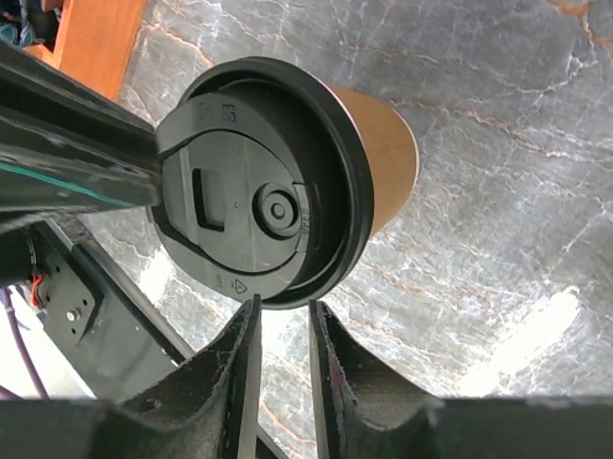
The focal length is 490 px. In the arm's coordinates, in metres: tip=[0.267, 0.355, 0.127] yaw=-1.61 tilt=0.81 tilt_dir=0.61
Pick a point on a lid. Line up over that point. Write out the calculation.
Lid: pixel (264, 213)
Where the gripper would land: (315, 292)
Offset right in the image: about -0.012 m
Offset up in the image: about 0.028 m
Image right, in the arm's axes = (cos(yaw), sin(yaw)) = (cos(-1.61), sin(-1.61)) = (-0.039, -0.999)
Image up, in the arm's axes = (-sin(yaw), cos(yaw)) = (0.999, -0.039)
Move = offset right * image right + offset up * image up = -0.012 * (-0.039, -0.999) + 0.028 * (0.999, -0.039) = (0.028, 0.011) m
Goal = tip + move = (0.267, 0.355) + (0.028, 0.011) = (0.295, 0.366) m
Length of the move = sqrt(0.028^2 + 0.011^2) = 0.030 m
Lined up before the move (within 0.02 m)? 0.030 >= 0.02, so no
